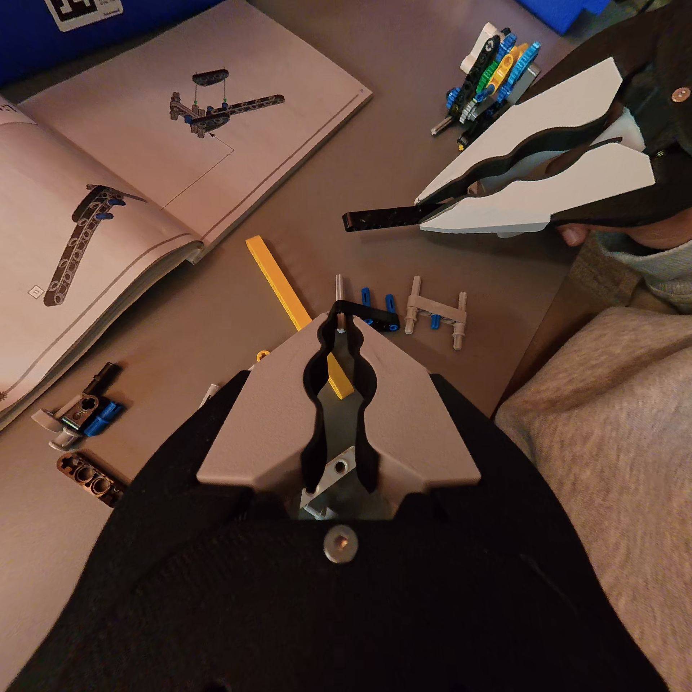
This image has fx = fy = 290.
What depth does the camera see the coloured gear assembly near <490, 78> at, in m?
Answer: Roughly 0.200 meters.
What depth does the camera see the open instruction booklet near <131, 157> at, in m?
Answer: Roughly 0.163 meters.
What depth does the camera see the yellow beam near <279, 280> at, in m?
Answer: Roughly 0.157 meters.
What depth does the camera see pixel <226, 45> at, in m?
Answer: Roughly 0.204 meters.
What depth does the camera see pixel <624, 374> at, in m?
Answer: Roughly 0.165 meters.
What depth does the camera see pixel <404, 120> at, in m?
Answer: Roughly 0.228 meters.
